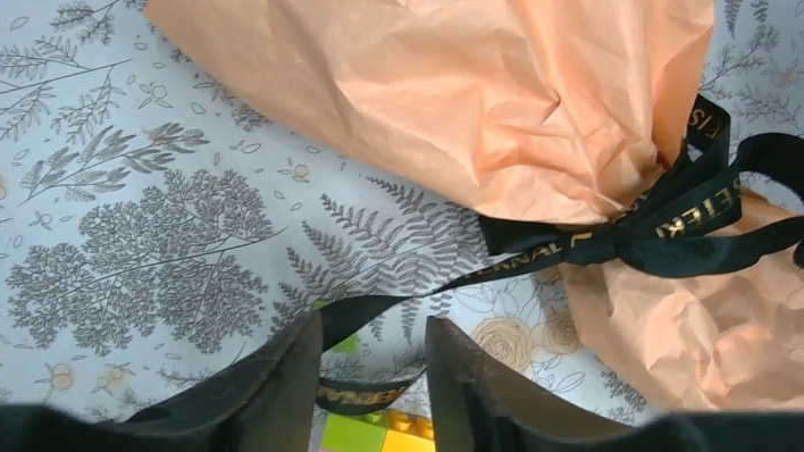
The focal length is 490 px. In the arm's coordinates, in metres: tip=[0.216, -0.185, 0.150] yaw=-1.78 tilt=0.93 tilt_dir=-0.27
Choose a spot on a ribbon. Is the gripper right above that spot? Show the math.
Ribbon: pixel (655, 239)
Going straight down, the gripper lands at: (355, 313)
Error right in the picture ≈ 0.128 m
Error up in the picture ≈ 0.035 m
Picture right, in the arm's axes = (cos(yaw), sin(yaw)) = (cos(-1.78), sin(-1.78)) = (-0.208, -0.978)
Picture up, in the arm's axes = (-sin(yaw), cos(yaw)) = (0.978, -0.208)
Move = error right × picture right + error up × picture up = 0.128 × (-0.208, -0.978) + 0.035 × (0.978, -0.208) = (0.008, -0.132) m
Target = tip + move = (0.216, -0.185) + (0.008, -0.132) = (0.224, -0.317) m
Distance to move = √(0.008² + (-0.132)²) = 0.132 m
Lined up (within 0.02 m)? 0.132 ≥ 0.02, so no
